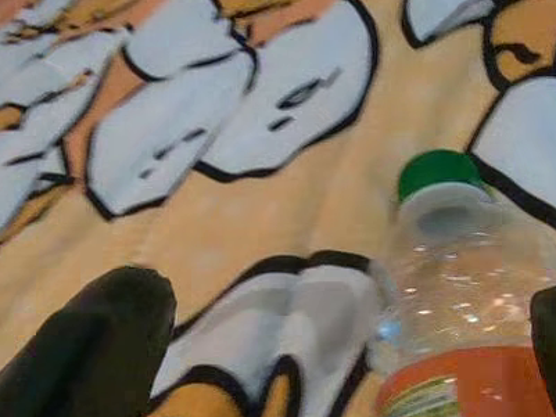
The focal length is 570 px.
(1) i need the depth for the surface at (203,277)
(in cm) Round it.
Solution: Estimated at 20 cm.
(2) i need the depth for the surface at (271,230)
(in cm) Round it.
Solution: Estimated at 20 cm.
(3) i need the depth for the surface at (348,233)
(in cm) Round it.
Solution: Estimated at 18 cm.
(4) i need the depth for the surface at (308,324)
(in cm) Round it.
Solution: Estimated at 16 cm.
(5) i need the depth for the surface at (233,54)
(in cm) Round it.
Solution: Estimated at 33 cm.
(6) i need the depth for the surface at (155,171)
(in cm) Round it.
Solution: Estimated at 27 cm.
